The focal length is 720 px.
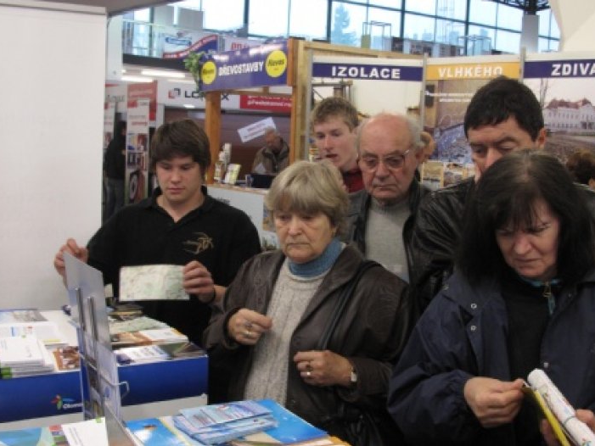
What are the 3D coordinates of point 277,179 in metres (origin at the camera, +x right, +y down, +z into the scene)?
(-0.06, -0.12, 1.99)

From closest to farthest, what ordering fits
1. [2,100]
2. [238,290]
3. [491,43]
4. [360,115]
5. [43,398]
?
[43,398], [238,290], [2,100], [360,115], [491,43]

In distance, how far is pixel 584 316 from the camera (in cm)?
146

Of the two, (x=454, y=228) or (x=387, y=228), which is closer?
(x=454, y=228)

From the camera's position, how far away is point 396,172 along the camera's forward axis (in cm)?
236

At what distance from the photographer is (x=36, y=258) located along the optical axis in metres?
3.11

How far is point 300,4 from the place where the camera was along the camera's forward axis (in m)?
22.2

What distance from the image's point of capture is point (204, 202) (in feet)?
8.52

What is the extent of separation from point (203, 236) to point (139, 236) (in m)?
0.23

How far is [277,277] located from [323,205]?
253 millimetres

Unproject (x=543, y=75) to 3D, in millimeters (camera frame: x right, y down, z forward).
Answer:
(1926, -1152, 5639)

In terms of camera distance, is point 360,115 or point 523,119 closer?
point 523,119

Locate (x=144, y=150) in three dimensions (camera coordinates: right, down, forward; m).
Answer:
(-2.20, -1.04, 10.40)

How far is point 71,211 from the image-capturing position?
3159 millimetres

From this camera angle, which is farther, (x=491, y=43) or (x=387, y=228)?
(x=491, y=43)

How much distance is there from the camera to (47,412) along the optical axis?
171 centimetres

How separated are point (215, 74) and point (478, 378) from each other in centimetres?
654

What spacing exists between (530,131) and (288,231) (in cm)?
69

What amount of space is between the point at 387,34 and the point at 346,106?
20.7 metres

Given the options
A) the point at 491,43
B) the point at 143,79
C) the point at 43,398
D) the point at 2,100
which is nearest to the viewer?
the point at 43,398

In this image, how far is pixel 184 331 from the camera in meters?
2.49

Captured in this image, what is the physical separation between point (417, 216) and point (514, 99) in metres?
0.43

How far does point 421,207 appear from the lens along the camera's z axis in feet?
6.76
